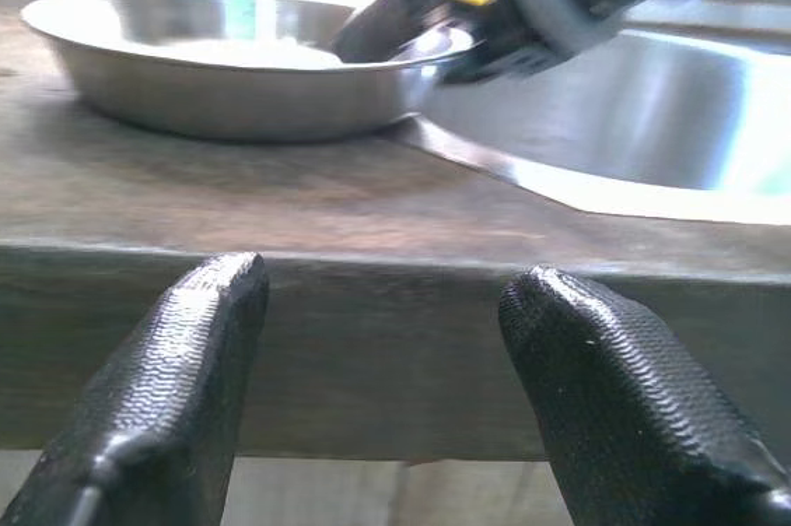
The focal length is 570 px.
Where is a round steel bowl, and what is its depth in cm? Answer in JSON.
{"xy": [347, 104], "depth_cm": 20.1}
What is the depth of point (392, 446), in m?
0.18
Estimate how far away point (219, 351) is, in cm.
6.9
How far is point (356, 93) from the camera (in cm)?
19.7
